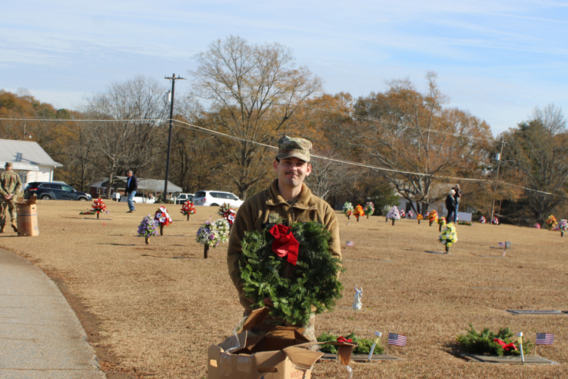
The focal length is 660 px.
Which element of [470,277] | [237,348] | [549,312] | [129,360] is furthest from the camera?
[470,277]

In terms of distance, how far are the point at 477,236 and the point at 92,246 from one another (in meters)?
19.8

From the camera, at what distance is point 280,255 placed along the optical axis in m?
3.69

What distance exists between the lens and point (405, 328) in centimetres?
833

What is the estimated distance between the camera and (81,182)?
73.4 meters

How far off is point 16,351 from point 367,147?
67.4m

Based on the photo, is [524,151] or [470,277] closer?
[470,277]

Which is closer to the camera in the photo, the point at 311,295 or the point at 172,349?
the point at 311,295

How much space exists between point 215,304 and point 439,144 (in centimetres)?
6405

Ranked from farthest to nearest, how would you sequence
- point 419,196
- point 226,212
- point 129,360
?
point 419,196 > point 226,212 > point 129,360

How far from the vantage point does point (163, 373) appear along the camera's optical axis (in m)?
5.96

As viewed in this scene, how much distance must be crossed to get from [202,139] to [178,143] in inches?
437

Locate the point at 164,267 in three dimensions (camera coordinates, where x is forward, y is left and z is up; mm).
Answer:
(13464, 2476, -1612)

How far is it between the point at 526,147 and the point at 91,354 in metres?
78.1

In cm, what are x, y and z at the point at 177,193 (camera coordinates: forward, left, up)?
(6923, 1135, -41)

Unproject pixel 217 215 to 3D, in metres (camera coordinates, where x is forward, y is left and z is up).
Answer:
(31.16, 3.19, -1.25)

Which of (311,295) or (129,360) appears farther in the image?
(129,360)

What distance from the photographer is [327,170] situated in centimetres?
6638

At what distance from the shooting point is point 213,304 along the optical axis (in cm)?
950

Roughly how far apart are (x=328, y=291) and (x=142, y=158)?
7037 centimetres

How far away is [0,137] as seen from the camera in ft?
252

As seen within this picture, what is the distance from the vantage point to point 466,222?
147ft

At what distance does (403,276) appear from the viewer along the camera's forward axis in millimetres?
14056
